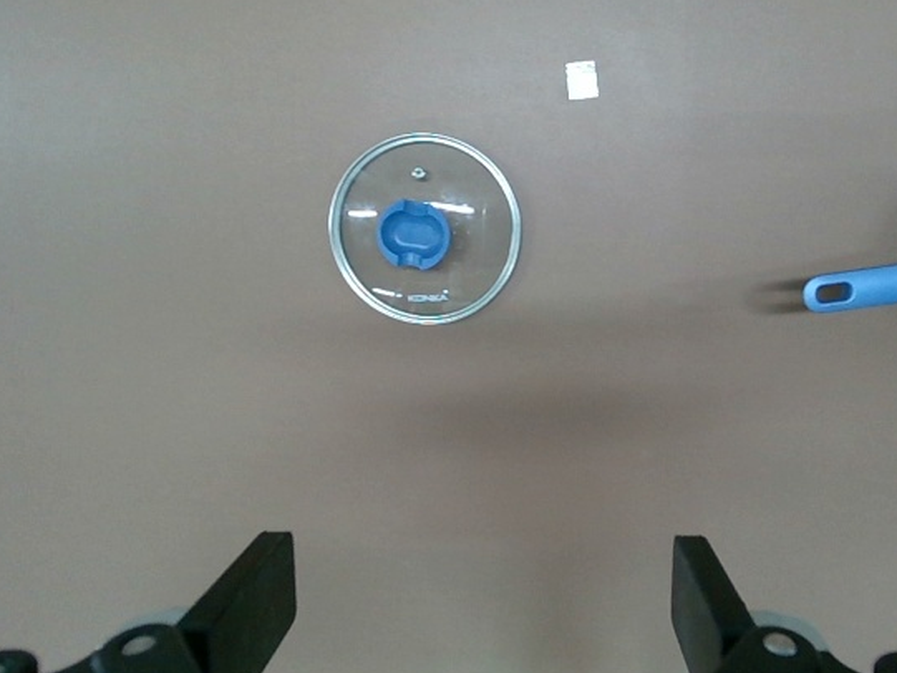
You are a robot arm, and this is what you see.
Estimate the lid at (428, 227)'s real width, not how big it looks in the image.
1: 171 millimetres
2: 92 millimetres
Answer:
1
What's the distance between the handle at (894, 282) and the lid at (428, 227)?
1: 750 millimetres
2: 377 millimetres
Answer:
2
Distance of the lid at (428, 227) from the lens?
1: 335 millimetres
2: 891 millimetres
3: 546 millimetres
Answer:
3
